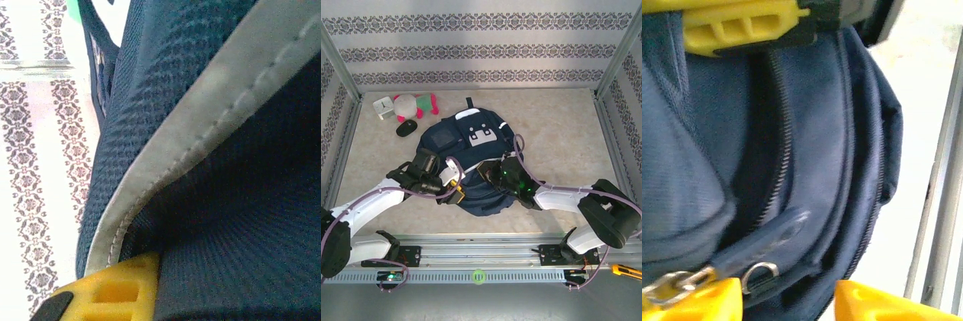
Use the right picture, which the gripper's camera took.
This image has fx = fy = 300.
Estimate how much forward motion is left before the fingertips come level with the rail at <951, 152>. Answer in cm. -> About 19.7 centimetres
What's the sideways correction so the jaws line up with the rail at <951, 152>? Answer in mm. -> Right: 153 millimetres
